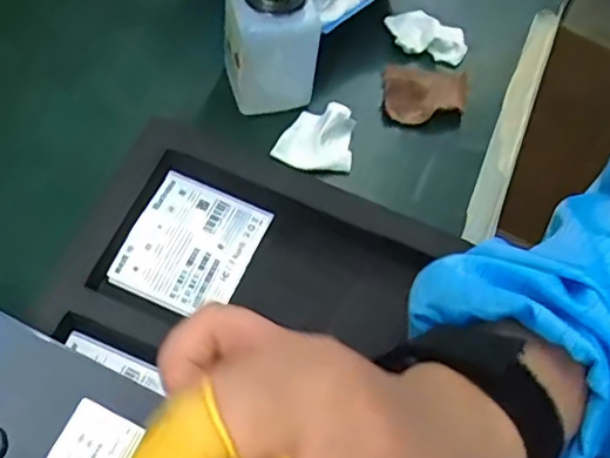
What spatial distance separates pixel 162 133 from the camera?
1.393ft

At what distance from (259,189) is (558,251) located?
191 millimetres

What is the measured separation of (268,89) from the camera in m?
0.450

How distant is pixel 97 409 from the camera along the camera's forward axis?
332mm

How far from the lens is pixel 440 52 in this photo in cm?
50.5

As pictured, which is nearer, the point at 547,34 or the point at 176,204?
the point at 176,204

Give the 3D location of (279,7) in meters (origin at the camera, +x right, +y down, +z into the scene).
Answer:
(-0.015, -0.128, 0.394)

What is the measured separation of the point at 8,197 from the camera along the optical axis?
415mm

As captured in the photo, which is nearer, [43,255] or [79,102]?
[43,255]

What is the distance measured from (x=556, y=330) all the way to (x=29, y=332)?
0.826ft

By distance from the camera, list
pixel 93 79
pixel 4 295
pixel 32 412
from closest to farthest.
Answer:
pixel 32 412 → pixel 4 295 → pixel 93 79

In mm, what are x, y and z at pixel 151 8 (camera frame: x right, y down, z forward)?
(-113, -161, 499)

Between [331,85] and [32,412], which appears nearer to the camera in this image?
[32,412]

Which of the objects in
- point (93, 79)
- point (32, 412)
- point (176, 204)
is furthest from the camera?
point (93, 79)

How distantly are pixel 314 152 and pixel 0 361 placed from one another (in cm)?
23.1

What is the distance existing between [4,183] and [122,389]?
6.62 inches

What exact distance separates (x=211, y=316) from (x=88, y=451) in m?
0.166

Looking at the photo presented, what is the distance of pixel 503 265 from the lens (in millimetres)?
263

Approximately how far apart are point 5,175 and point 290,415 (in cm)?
32.6

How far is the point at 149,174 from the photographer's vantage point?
0.411 m

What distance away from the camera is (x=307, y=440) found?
0.533ft

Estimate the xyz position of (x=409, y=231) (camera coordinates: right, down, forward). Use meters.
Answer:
(0.063, 0.002, 0.400)

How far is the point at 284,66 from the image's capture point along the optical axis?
1.424 ft
